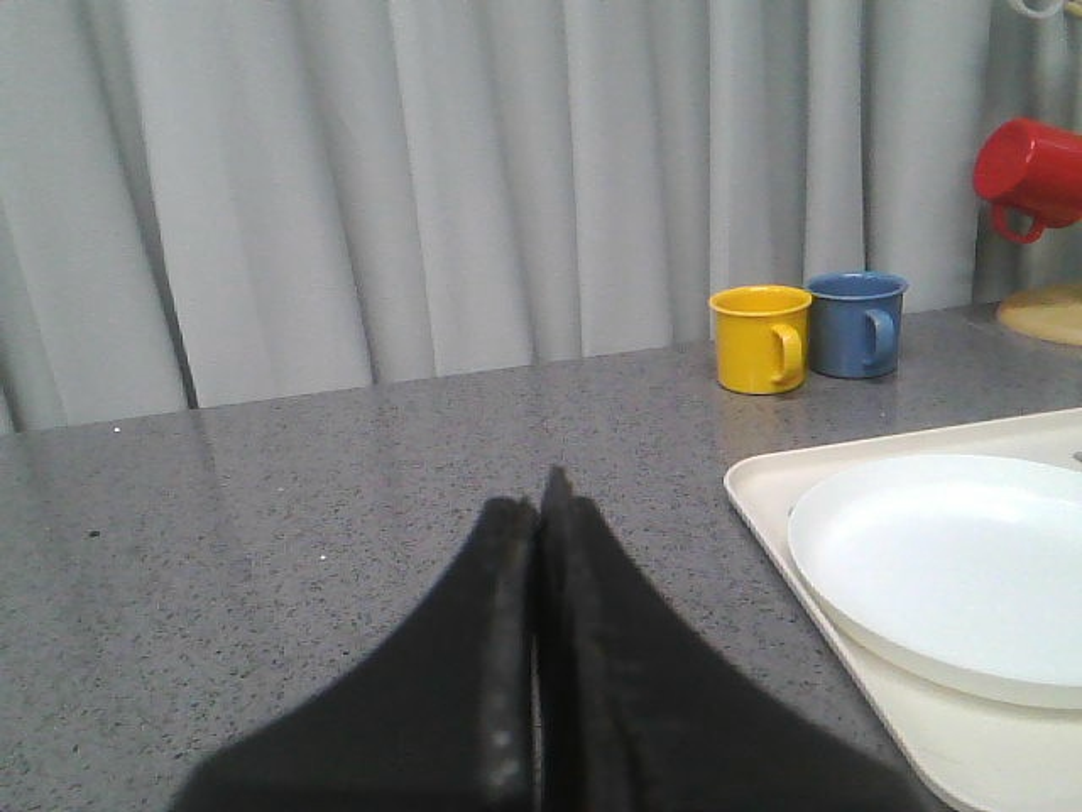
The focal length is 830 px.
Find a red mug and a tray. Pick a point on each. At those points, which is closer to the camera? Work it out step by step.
Red mug: at (1027, 170), depth ≈ 64.5 cm
Tray: at (989, 757), depth ≈ 30.6 cm
Compare the depths: 30.6 < 64.5
Closer to the camera: tray
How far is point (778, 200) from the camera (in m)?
0.758
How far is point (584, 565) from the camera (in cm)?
9.6
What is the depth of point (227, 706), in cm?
37.4
